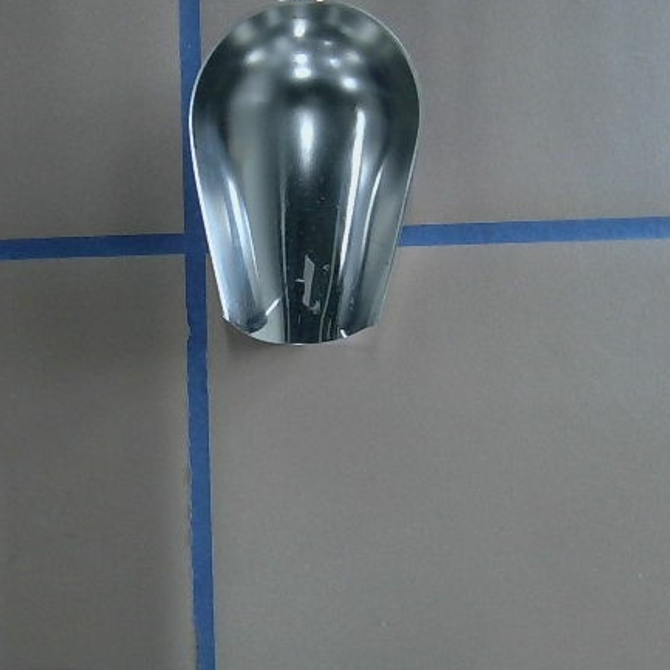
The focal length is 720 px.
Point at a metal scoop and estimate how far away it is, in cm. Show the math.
Location: (307, 183)
Opposite edges: (189, 136), (417, 136)
Apparent size = 417 - 189 = 228 px
Real size: about 9.6 cm
Depth = focal length * real size / apparent size = 720 * 9.6 / 228 = 30.3 cm
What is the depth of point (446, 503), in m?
0.336
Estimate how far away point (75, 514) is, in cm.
34.5
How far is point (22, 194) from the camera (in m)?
0.347
